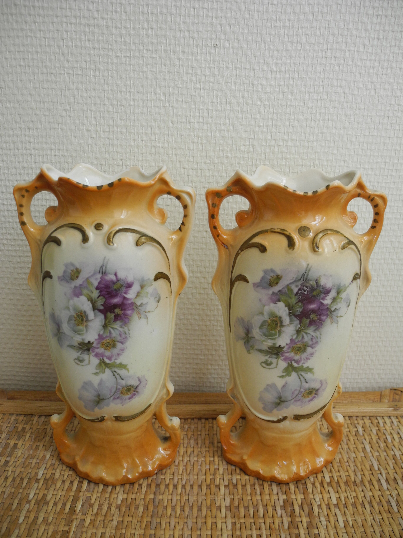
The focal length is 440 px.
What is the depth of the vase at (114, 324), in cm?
33.1
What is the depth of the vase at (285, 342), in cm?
33.5
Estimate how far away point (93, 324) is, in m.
0.287
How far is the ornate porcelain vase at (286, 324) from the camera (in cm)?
33.5
